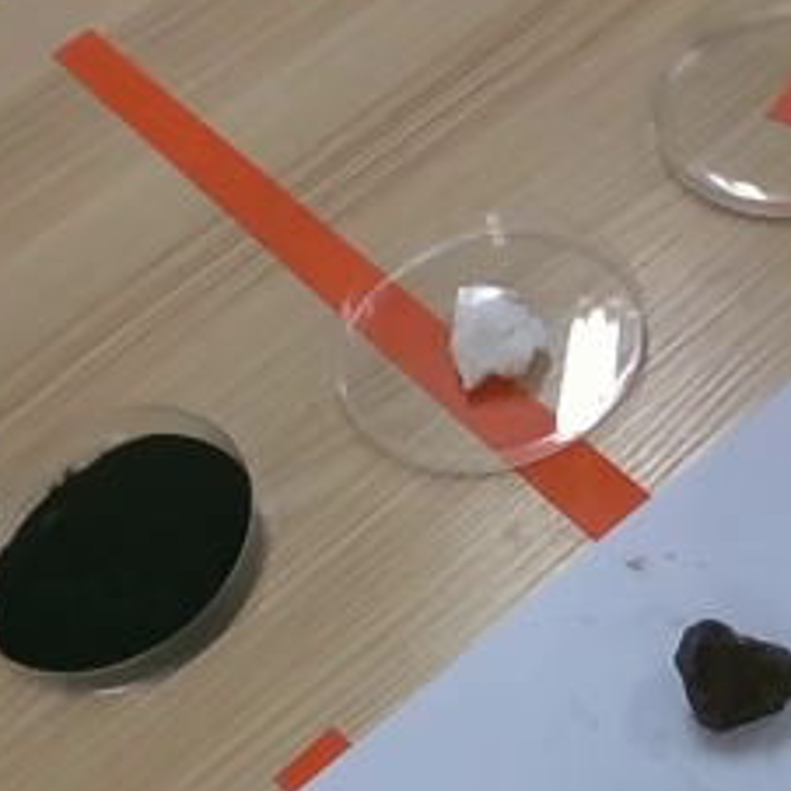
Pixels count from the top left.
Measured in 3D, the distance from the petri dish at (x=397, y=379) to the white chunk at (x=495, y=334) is 4 centimetres.
